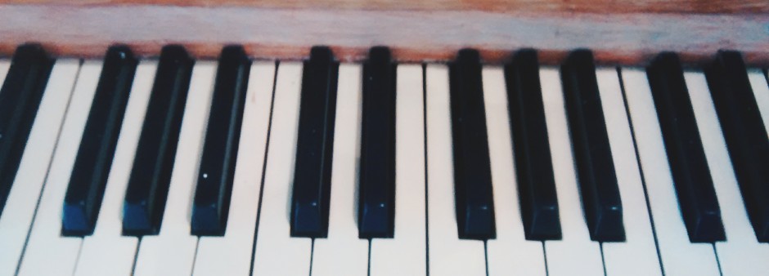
Q: Estimate the camera's range to the black key at 377,147. I need it in centimeters. Answer in a sentence.
A: It's 53.1 cm away.
